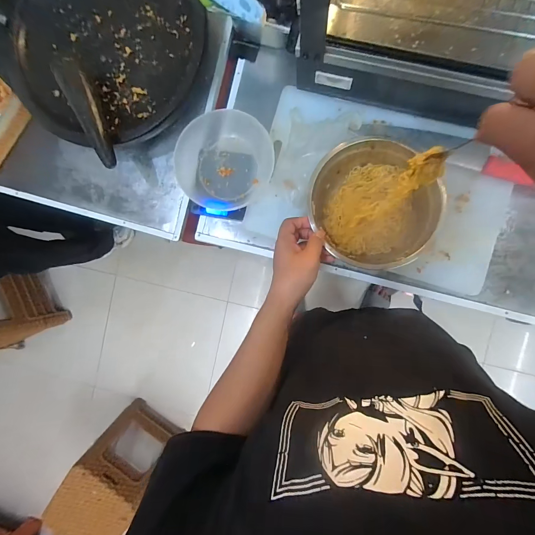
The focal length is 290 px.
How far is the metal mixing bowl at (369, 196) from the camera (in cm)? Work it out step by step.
Opposite edges: (309, 203), (445, 203)
Real size: about 22.9 cm
Apparent size = 445 - 309 = 136 px
Distance from the camera = focal length * real size / apparent size = 290 * 22.9 / 136 = 48.8 cm
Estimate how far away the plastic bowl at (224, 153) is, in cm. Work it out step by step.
Opposite edges: (225, 108), (225, 211)
Real size: about 18.7 cm
Apparent size = 211 - 108 = 103 px
Distance from the camera = focal length * real size / apparent size = 290 * 18.7 / 103 = 52.7 cm
